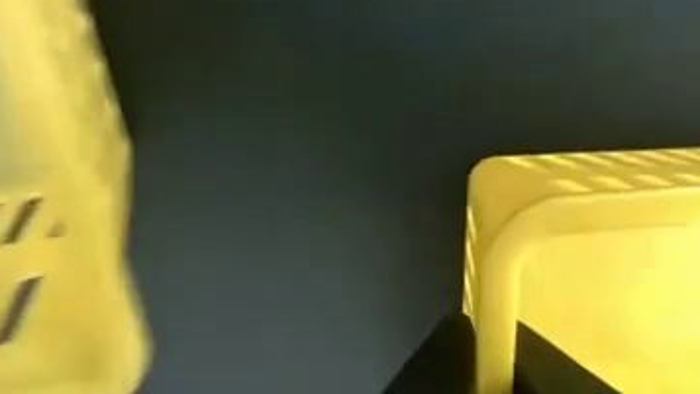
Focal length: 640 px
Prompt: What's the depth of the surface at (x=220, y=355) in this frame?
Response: In this image, the depth of the surface at (x=220, y=355) is roughly 14.9 centimetres.

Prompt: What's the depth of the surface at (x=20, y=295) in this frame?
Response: In this image, the depth of the surface at (x=20, y=295) is roughly 10.0 centimetres.

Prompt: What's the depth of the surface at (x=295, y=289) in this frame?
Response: In this image, the depth of the surface at (x=295, y=289) is roughly 14.4 centimetres.

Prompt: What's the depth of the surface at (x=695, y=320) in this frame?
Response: In this image, the depth of the surface at (x=695, y=320) is roughly 14.3 centimetres.

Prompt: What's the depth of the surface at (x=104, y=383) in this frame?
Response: In this image, the depth of the surface at (x=104, y=383) is roughly 8.3 centimetres.

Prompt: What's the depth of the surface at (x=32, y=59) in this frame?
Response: In this image, the depth of the surface at (x=32, y=59) is roughly 7.7 centimetres.

